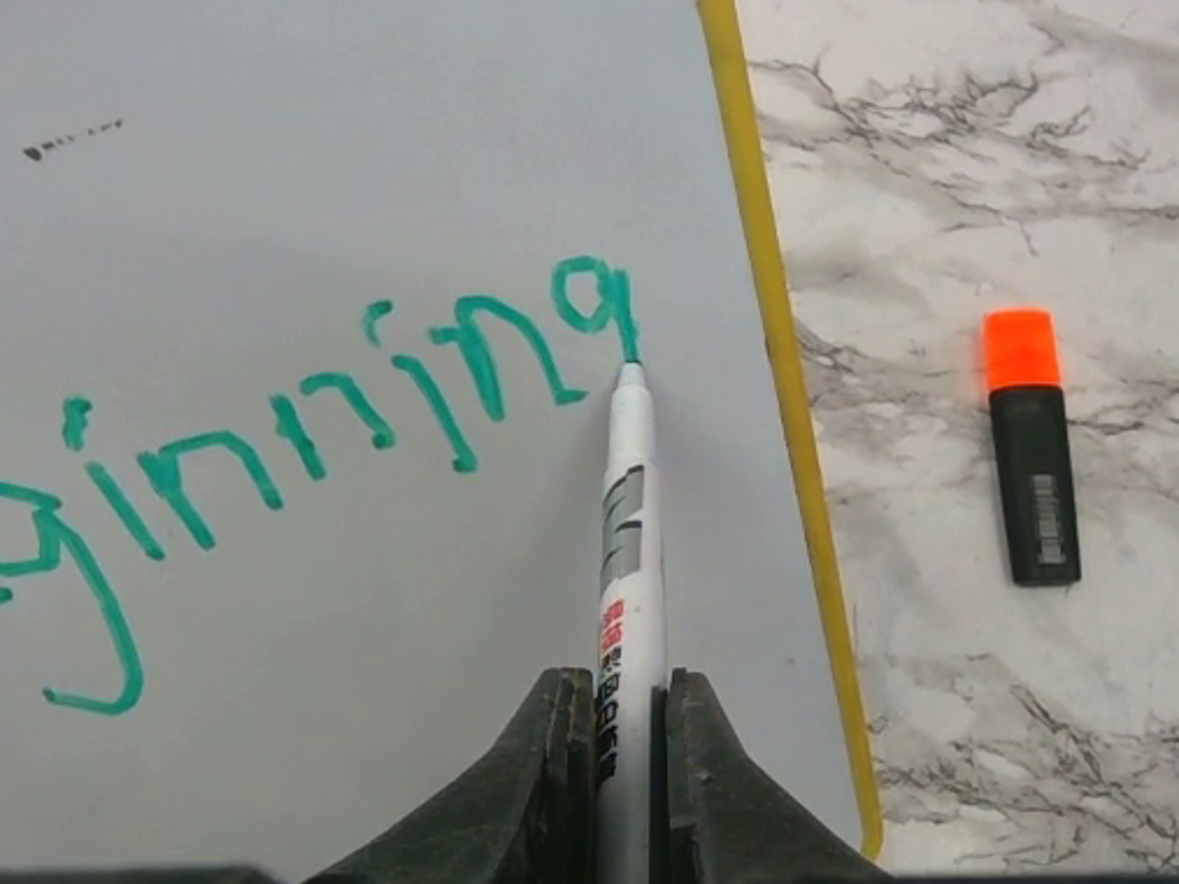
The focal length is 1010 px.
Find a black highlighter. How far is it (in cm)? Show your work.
Position in the image: (1031, 454)
Edge pixels: (1014, 309), (1049, 588)
Size in pixels = √((1049 − 1014)² + (588 − 309)²) = 281 px
Actual size ≈ 10.7 cm
Depth = focal length × actual size / size in pixels = 1010 × 10.7 / 281 = 38.5 cm
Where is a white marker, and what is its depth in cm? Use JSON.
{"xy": [626, 501], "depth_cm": 16.8}
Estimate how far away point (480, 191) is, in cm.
16.8
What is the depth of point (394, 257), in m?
0.170
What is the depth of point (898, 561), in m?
0.365
